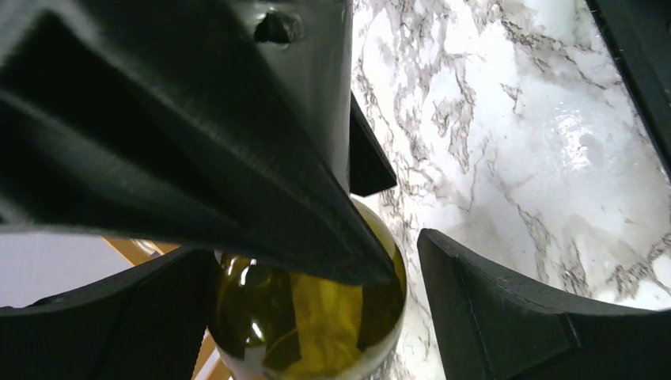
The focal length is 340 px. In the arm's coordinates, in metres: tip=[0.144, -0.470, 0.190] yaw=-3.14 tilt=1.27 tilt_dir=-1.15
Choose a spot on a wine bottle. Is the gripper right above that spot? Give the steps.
Wine bottle: at (301, 326)
Going straight down, the gripper lands at: (510, 246)
Error right in the image ≈ 0.031 m, ignoring height (the point only appears left of the landing spot because of the viewpoint)
Error up in the image ≈ -0.029 m
Image right, in the arm's axes = (cos(yaw), sin(yaw)) = (cos(-3.14), sin(-3.14)) = (-1.000, -0.002)
Image up, in the arm's axes = (-sin(yaw), cos(yaw)) = (0.002, -1.000)
Move = error right × image right + error up × image up = 0.031 × (-1.000, -0.002) + (-0.029) × (0.002, -1.000) = (-0.031, 0.029) m
Target = tip + move = (0.144, -0.470) + (-0.031, 0.029) = (0.113, -0.441) m
Length of the move = √((-0.031)² + 0.029²) = 0.042 m
Lined up (within 0.02 m)? 0.042 ≥ 0.02, so no
